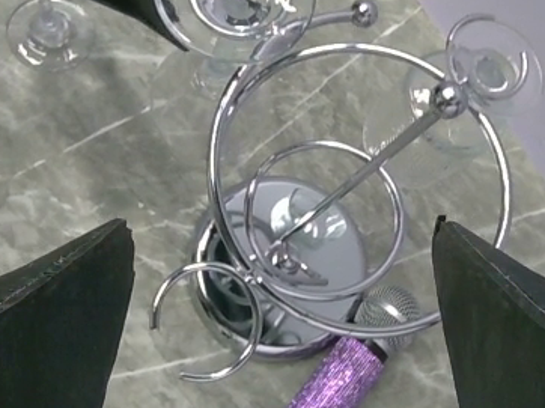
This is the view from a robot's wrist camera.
Query: left/right distance from the fingertips to the rack near 333,238
Answer in a sentence.
Result: To line the gripper up with the rack near 333,238, it needs to move 2.9 centimetres to the right.
Query: remaining gripper advance to the rack near 333,238? Answer in a sentence.
Result: Projected onto the approach axis, the distance from the fingertips to the rack near 333,238 comes to 18.2 centimetres.
